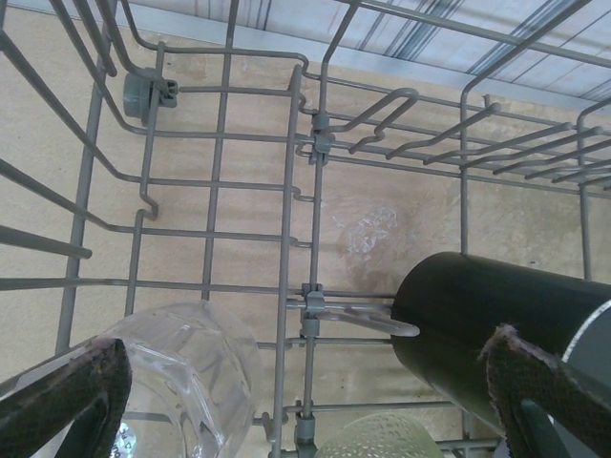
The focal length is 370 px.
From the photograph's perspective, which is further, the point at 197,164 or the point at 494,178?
the point at 494,178

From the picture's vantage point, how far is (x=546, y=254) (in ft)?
1.049

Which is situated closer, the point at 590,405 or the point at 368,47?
the point at 590,405

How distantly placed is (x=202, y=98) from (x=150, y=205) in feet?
0.281

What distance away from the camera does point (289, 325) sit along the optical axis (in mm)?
257

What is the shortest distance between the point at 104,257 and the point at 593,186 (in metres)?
0.419

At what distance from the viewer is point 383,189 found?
290mm

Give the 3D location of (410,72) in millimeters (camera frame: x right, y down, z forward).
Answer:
(94, -133, 321)

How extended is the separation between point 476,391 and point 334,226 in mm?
140

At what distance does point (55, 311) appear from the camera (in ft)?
0.733

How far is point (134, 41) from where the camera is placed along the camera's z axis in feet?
0.856

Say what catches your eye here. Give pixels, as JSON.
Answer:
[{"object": "black mug", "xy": [488, 314]}, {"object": "clear cup", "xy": [181, 382]}]

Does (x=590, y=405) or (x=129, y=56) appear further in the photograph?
(x=129, y=56)

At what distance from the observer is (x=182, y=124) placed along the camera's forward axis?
260mm

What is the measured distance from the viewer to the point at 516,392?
0.079 meters

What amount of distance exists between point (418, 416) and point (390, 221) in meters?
0.144

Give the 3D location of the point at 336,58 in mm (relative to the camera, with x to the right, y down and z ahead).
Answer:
(29, -137, 303)

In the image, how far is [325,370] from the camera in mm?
256
